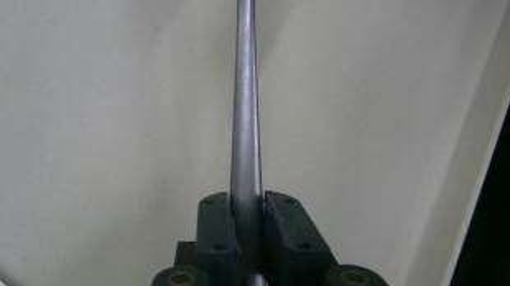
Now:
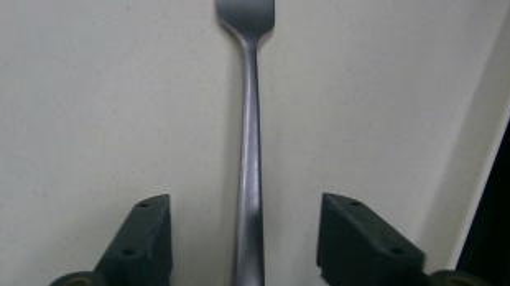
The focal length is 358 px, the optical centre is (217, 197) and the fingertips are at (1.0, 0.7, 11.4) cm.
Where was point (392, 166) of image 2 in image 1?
[392, 187]
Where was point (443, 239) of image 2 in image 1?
[439, 253]
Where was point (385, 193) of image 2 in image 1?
[386, 211]
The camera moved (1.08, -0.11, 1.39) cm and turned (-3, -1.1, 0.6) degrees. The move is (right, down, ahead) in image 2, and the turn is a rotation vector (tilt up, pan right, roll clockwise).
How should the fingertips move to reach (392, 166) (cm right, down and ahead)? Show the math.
Match in image 1: (392, 187)
Lens distortion: small
Corrected for the turn = (392, 187) rotated by (3, 1.1, -0.6) degrees = (401, 166)
Disparity in x = 401 - 392 = 9 px, too small to triangulate
Estimated depth ≈ 14.3 cm
Right of the camera = (x - centre x) × depth / focal length = (392 - 217) × 14.3 / 358 = 7.0 cm
Down from the camera = (y - centre y) × depth / focal length = (166 - 197) × 14.3 / 358 = -1.2 cm
Offset = (right, down, depth) - fingertips = (7.0, -1.2, 14.3) - (1.0, 0.7, 11.4) = (6.0, -1.9, 2.9) cm
Between the fingers? no
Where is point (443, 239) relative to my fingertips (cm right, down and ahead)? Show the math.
Match in image 1: (439, 253)
Lens distortion: small
Corrected for the turn = (439, 253) rotated by (3, 1.1, -0.6) degrees = (448, 232)
Disparity in y = 232 - 239 = -7 px, too small to triangulate
Estimated depth ≈ 13.3 cm
Right of the camera = (x - centre x) × depth / focal length = (443 - 217) × 13.3 / 358 = 8.4 cm
Down from the camera = (y - centre y) × depth / focal length = (239 - 197) × 13.3 / 358 = 1.6 cm
Offset = (right, down, depth) - fingertips = (8.4, 1.6, 13.3) - (1.0, 0.7, 11.4) = (7.4, 0.9, 1.9) cm
Between the fingers? no
